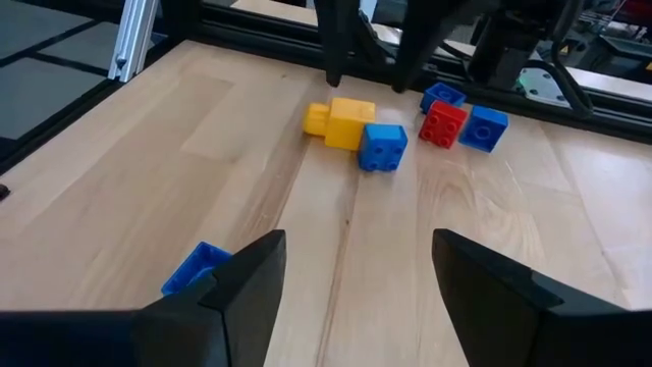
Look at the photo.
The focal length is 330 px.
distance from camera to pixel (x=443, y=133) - 297 mm
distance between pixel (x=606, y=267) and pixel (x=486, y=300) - 228 mm
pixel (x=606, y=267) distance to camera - 233 mm
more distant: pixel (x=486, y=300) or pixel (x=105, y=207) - Pixel (x=105, y=207)
